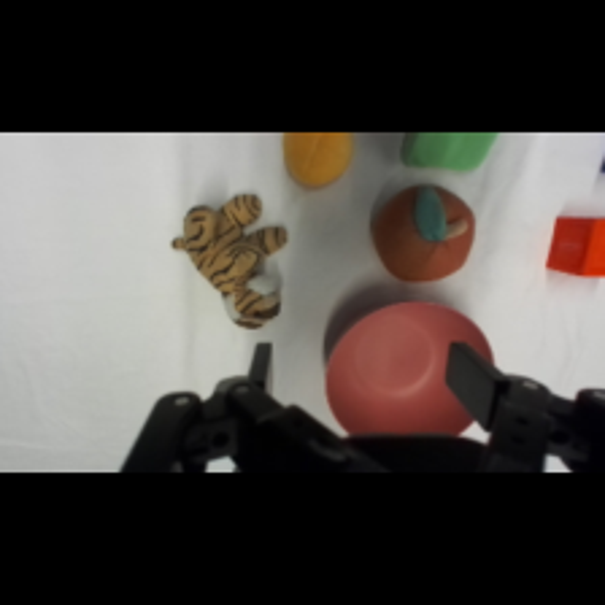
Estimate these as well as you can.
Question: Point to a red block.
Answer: (582,244)

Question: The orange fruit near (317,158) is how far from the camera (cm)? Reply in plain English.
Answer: Looking through the camera, the orange fruit near (317,158) is about 29.1 cm away.

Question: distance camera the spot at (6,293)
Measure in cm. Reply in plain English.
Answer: Seen from the camera, the spot at (6,293) lies at a depth of 38.8 cm.

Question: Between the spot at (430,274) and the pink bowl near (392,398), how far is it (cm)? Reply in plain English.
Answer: The vector from the pink bowl near (392,398) to the spot at (430,274) has a length of 17.9 cm.

